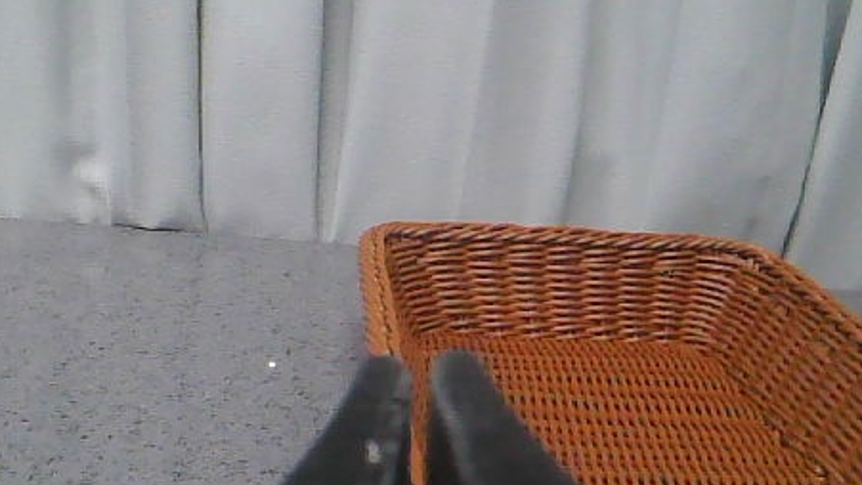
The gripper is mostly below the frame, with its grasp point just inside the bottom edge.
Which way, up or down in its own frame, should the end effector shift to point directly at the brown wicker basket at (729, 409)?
down
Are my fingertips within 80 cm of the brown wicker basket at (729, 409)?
yes
